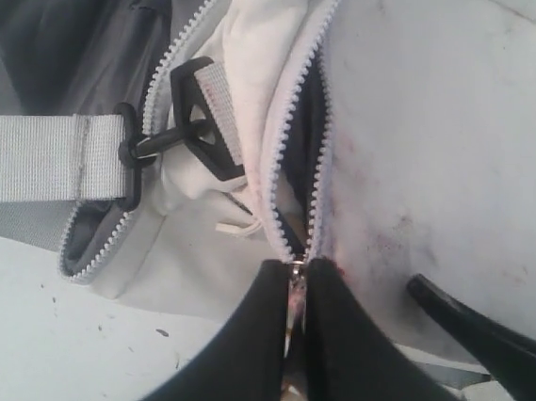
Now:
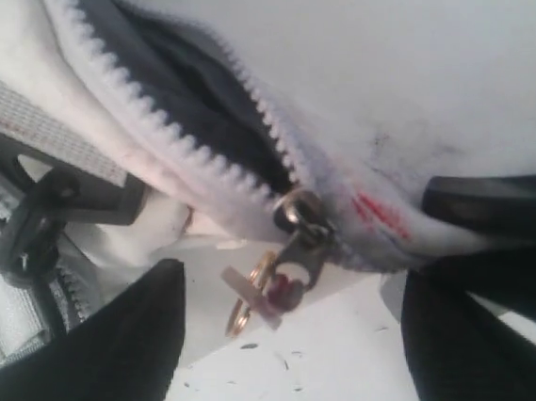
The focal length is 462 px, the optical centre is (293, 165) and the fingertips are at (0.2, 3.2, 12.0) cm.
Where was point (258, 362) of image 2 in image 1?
[155, 349]
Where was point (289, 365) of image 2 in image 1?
[179, 367]
